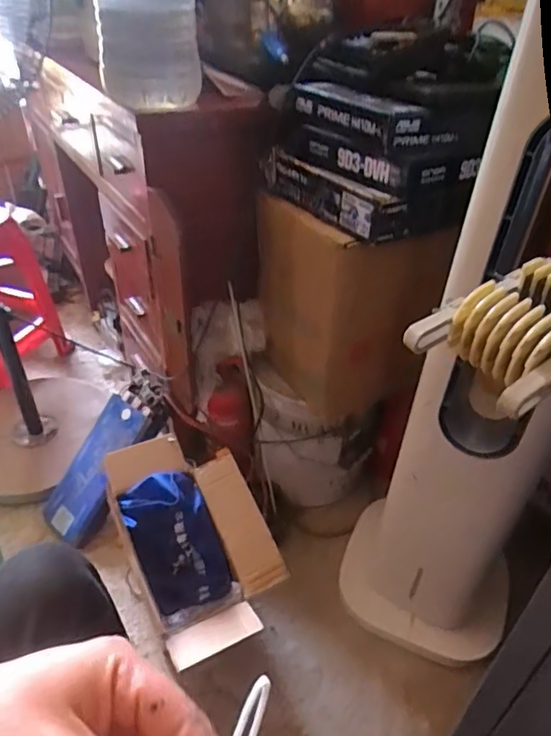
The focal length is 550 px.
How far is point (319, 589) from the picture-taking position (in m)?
1.125

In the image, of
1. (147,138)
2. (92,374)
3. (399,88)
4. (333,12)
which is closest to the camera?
(399,88)

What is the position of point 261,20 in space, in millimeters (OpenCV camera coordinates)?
(-33, -857, 1348)

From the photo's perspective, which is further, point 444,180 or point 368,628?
point 368,628

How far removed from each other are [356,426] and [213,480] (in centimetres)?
33.7

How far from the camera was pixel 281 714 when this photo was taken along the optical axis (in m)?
0.936

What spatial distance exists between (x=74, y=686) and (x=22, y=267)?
1.675 meters

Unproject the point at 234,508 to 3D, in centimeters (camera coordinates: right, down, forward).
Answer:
(-7.4, 25.8, 100.0)

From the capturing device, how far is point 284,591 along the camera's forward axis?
1.120m

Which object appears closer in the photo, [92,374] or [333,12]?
[333,12]

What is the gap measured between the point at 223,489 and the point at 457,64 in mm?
774

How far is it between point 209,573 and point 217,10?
104.3 cm

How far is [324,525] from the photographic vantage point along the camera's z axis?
1.226 meters

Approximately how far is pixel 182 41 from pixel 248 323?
1.620 ft

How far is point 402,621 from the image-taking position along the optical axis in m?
1.040

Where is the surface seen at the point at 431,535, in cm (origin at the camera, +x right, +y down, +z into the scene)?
(27.1, 29.0, 94.8)

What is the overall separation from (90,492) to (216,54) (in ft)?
3.052

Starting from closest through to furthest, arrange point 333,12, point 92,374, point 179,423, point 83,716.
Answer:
point 83,716 → point 333,12 → point 179,423 → point 92,374

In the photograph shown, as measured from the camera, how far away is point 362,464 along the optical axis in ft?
4.092

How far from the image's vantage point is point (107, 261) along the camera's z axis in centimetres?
169.4

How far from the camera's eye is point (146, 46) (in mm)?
828

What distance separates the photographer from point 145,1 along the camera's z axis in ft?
2.485

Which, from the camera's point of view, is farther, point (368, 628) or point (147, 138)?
point (368, 628)
